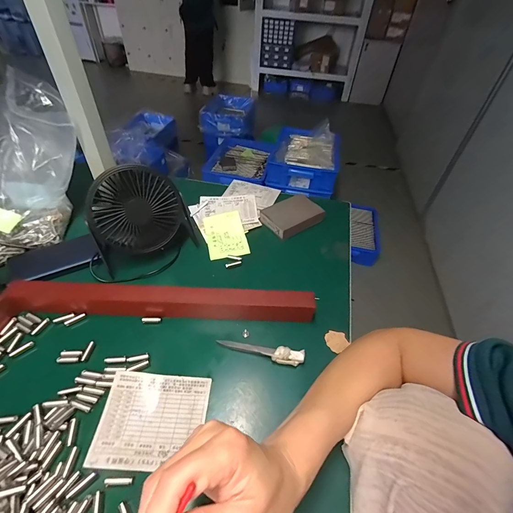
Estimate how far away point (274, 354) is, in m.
0.336
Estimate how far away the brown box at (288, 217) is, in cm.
52.2
